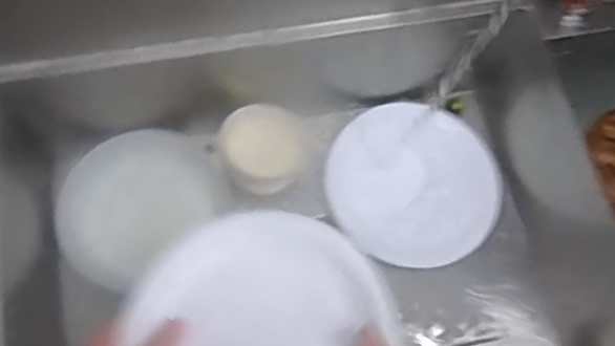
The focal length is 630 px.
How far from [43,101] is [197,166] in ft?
0.730

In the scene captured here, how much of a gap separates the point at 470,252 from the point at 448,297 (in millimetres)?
67

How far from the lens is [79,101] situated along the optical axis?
0.762 m

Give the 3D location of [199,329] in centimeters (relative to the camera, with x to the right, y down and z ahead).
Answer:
(-9.3, 13.5, 54.0)

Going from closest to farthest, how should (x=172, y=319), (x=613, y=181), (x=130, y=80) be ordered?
(x=172, y=319) → (x=613, y=181) → (x=130, y=80)

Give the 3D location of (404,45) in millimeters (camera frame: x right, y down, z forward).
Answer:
(131, -173, 850)

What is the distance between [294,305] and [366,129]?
0.380 m

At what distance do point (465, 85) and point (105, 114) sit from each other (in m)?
0.505

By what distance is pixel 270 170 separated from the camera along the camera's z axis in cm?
81.7

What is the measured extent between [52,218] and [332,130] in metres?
0.380

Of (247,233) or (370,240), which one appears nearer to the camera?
(247,233)

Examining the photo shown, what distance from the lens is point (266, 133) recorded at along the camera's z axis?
0.823 metres

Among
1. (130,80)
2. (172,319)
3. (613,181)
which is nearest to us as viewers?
(172,319)

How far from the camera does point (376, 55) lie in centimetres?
85.6

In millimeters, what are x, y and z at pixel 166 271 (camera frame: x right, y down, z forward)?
(-125, 87, 557)

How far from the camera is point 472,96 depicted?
0.916 m

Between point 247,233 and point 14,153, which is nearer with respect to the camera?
point 247,233

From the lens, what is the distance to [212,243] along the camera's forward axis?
1.839 ft

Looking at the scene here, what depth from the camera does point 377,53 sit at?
2.807 ft

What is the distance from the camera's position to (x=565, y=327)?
0.799 meters

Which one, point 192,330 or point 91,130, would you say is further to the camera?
point 91,130

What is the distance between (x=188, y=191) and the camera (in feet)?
2.868

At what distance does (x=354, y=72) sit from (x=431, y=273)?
290 mm
